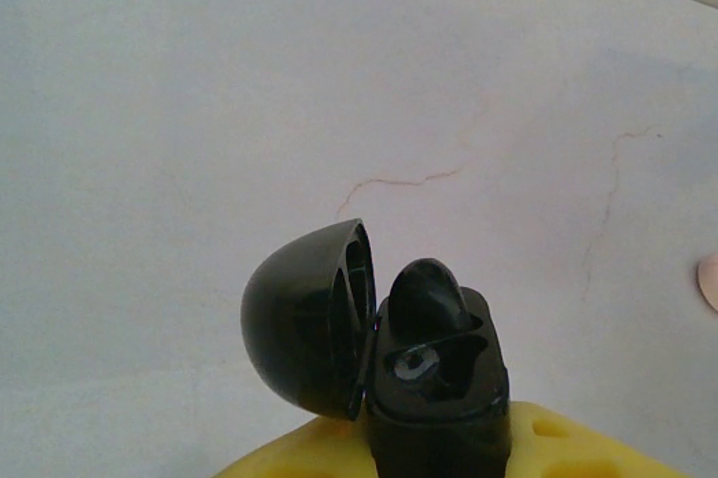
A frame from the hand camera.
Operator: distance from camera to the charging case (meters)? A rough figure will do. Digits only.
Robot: 0.08
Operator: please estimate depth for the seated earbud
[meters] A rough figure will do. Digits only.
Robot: 0.09
